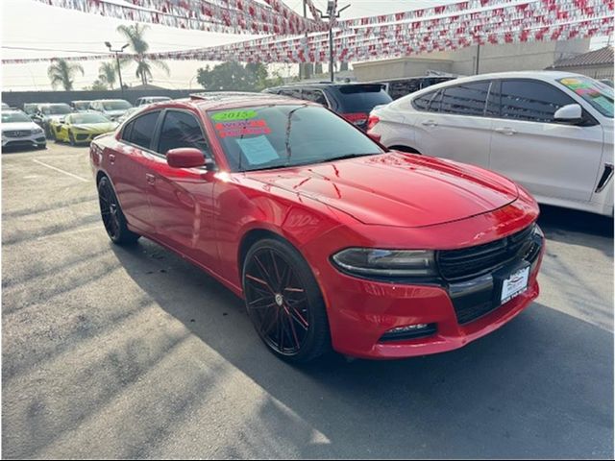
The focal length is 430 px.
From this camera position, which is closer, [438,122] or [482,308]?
[482,308]

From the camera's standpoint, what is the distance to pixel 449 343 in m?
2.17

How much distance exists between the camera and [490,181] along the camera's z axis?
2922mm

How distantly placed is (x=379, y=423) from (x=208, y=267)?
5.74 feet

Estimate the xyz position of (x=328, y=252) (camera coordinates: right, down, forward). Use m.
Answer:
(0.11, 0.11, 2.21)

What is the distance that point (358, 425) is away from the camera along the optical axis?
2.12 metres

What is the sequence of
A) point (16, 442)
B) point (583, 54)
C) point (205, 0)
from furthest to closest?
point (583, 54) > point (205, 0) > point (16, 442)

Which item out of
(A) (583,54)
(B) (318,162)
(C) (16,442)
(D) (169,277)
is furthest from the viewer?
(A) (583,54)

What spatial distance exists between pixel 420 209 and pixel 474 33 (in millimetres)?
17858

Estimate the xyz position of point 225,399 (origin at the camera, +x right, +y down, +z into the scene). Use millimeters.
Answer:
(-447, 918, 2340)

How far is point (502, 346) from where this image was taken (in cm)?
271

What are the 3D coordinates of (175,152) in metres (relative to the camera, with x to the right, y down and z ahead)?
(-0.91, -0.54, 2.94)

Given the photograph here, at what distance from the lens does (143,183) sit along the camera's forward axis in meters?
3.86

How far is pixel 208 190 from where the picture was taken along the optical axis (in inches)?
119

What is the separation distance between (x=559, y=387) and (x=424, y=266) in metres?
1.06

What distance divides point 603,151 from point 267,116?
3.36 metres

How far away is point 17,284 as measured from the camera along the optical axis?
13.0ft

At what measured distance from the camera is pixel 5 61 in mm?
27547

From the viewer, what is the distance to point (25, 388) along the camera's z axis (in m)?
2.51

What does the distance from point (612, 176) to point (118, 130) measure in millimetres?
5106

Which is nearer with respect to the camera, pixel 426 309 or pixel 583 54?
pixel 426 309

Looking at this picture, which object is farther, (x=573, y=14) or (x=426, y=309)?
(x=573, y=14)

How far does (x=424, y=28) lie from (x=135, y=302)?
53.7ft
